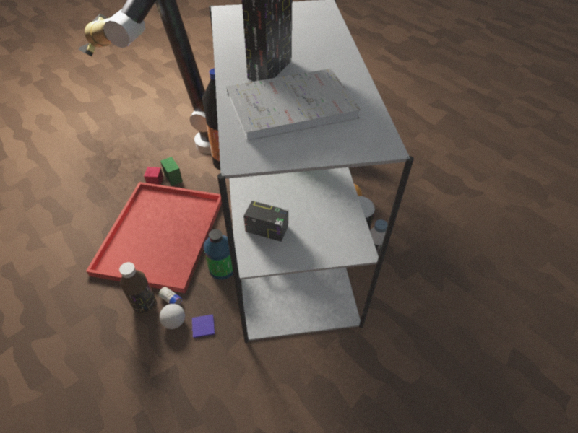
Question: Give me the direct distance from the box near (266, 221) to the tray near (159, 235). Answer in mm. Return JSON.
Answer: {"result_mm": 474}

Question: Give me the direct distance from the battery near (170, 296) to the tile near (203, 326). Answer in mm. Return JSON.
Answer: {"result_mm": 107}

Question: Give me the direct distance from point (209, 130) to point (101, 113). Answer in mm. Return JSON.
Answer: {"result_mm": 527}

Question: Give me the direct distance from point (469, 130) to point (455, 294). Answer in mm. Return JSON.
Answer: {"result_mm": 663}

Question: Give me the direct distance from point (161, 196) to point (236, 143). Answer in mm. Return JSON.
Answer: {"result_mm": 689}

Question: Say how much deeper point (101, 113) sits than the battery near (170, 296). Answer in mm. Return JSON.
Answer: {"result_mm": 495}

